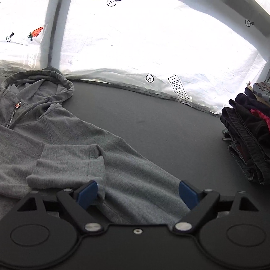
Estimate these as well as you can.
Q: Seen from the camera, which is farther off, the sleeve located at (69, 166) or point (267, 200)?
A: point (267, 200)
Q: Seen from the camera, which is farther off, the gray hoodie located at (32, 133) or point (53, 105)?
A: point (53, 105)
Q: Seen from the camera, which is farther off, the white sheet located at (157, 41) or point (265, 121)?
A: the white sheet located at (157, 41)
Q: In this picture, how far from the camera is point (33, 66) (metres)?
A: 0.452 metres
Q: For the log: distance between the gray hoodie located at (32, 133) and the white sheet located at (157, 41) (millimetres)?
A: 446 millimetres
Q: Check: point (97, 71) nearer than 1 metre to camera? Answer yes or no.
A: yes
